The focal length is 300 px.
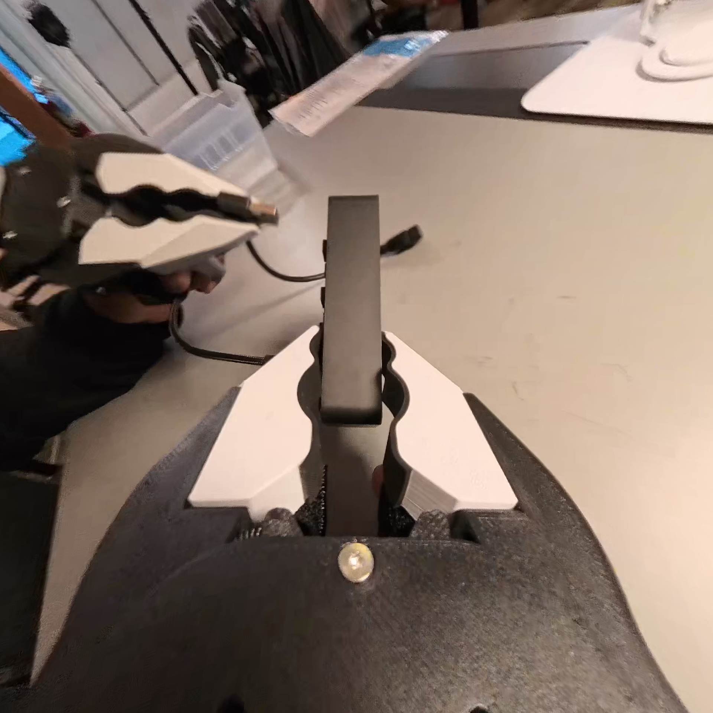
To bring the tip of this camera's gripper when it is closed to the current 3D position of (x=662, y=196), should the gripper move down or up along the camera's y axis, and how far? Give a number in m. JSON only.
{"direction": "up", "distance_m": 0.088}

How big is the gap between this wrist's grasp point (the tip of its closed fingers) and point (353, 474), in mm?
86

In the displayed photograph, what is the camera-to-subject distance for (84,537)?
236 mm

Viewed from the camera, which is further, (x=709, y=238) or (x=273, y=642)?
(x=709, y=238)

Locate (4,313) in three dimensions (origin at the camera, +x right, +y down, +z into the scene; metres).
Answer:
(-2.801, -0.344, 2.379)

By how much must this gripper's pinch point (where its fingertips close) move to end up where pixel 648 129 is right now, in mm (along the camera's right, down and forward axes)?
(218, -155, 68)

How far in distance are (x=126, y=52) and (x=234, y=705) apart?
7700 mm

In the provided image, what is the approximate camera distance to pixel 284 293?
11.81 inches

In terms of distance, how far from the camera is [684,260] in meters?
0.165

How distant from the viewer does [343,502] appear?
170 mm

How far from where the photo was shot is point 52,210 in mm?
169

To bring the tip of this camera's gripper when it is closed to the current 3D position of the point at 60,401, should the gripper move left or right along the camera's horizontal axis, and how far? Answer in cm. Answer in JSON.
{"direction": "left", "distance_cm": 29.2}

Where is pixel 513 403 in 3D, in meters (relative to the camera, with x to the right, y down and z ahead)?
(0.085, 0.025, 0.162)

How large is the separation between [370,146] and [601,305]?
1.164ft

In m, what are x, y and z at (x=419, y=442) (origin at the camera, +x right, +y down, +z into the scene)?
(0.016, 0.022, 0.078)

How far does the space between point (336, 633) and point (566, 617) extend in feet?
0.114

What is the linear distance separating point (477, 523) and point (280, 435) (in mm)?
50

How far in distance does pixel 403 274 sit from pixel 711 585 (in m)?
0.222

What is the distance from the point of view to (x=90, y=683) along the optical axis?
38 millimetres

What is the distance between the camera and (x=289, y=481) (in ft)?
0.223

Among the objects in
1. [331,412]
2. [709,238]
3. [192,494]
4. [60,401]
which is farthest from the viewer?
[60,401]

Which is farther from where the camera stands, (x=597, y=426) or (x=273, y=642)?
(x=597, y=426)

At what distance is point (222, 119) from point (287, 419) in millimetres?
501

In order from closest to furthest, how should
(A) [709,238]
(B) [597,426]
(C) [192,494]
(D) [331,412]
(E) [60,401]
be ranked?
(C) [192,494], (D) [331,412], (B) [597,426], (A) [709,238], (E) [60,401]

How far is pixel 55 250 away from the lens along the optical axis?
168 millimetres

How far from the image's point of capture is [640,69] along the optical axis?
25.3 centimetres

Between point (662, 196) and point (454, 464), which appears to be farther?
point (662, 196)
